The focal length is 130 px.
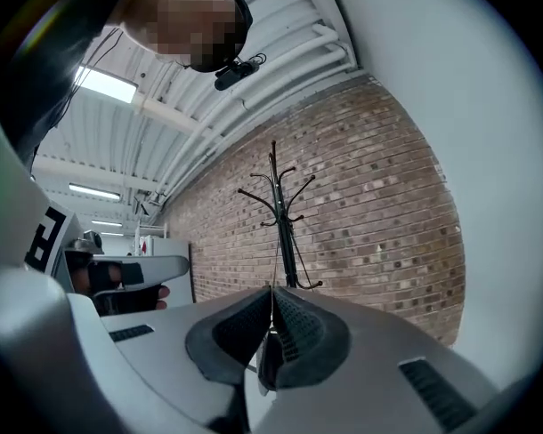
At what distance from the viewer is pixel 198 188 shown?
1.883 m

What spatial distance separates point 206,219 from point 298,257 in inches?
50.98

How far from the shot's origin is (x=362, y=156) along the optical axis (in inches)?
28.49

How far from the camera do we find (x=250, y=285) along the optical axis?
1.078m

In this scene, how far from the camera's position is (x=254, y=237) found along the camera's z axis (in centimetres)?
112.7

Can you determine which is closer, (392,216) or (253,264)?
(392,216)

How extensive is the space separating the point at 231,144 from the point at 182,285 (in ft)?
6.515

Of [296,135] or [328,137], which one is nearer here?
[328,137]

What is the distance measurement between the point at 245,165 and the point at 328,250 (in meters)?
1.114

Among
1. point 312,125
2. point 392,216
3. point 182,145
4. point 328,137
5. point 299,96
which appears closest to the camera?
point 392,216

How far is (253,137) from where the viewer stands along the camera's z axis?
134.1cm

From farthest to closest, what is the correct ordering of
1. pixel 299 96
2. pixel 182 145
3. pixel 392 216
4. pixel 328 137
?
pixel 182 145
pixel 299 96
pixel 328 137
pixel 392 216

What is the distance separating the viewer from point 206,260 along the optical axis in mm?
1502

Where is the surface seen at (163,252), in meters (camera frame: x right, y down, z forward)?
(-1.389, 0.448, 1.419)

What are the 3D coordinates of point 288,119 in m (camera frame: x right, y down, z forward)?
(0.164, -0.922, 1.104)

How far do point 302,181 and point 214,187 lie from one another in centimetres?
115.6

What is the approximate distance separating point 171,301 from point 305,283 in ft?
5.659

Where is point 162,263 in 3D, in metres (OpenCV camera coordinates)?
(-0.108, 0.046, 0.107)

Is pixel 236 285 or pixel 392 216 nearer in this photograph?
pixel 392 216

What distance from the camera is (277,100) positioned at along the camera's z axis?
103.2 centimetres

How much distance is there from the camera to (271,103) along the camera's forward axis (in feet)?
3.495

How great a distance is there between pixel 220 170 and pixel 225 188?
1.102 ft

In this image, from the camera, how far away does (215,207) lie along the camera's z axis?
1.525 meters
